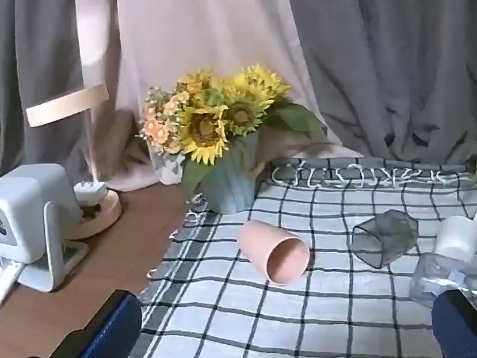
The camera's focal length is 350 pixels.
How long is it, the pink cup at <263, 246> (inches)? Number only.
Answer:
4.5
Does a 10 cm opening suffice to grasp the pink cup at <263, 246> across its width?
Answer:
Yes
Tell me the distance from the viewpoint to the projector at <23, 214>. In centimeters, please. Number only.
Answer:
42.4
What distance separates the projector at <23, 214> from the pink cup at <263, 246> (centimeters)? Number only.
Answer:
36.9
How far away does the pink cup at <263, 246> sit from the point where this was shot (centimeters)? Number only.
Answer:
48.2
